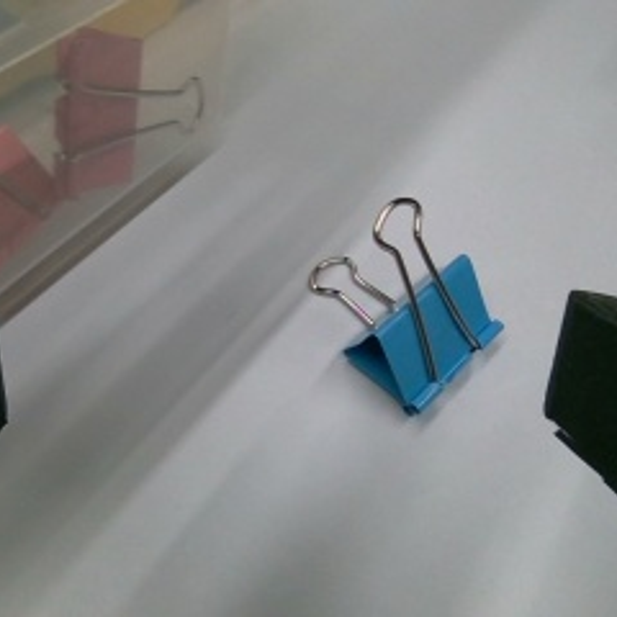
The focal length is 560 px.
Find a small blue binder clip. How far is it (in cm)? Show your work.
Pixel: (412, 353)
Opposite edges: (347, 357), (464, 256)
Size in the image = √((464 - 347)² + (357 - 256)²) = 155 px
Physical size ≈ 4.4 cm
Distance from the camera = focal length × physical size / size in the image = 560 × 4.4 / 155 = 15.9 cm
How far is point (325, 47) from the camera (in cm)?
25.7
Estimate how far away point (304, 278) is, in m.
0.183
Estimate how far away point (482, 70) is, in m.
0.250
